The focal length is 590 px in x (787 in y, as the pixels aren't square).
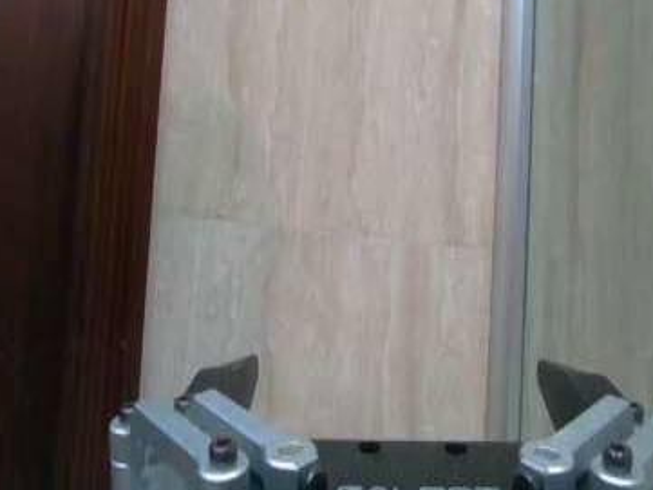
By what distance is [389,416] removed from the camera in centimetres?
76.2

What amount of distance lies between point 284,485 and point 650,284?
2.163ft

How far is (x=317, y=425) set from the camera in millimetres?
719

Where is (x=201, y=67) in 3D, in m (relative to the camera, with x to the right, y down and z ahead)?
(-0.137, -0.150, 0.663)

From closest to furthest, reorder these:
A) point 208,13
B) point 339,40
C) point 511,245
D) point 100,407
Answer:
point 100,407 < point 208,13 < point 339,40 < point 511,245

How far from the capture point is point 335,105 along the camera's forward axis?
28.80 inches

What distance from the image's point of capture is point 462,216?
2.659 ft

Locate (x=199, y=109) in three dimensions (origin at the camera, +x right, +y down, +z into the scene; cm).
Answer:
(-13.8, -11.5, 66.3)

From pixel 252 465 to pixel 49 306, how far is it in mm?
619

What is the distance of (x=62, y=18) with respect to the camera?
27.06 inches

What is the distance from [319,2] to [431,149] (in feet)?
0.693

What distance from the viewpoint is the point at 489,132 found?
2.725ft

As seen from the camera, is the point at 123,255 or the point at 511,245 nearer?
the point at 123,255

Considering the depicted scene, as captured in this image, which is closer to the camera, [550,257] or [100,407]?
[100,407]

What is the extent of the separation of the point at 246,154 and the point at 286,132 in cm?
5.3

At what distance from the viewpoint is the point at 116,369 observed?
61.6cm

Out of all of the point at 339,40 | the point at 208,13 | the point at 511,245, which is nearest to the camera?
the point at 208,13

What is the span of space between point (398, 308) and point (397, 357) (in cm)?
4.7

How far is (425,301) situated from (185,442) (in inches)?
25.96

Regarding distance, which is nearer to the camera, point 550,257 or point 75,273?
point 75,273

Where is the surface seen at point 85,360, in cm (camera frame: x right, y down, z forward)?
(-23.6, 8.5, 61.5)

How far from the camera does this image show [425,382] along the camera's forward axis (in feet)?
2.577

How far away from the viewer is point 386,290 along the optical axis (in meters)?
0.761
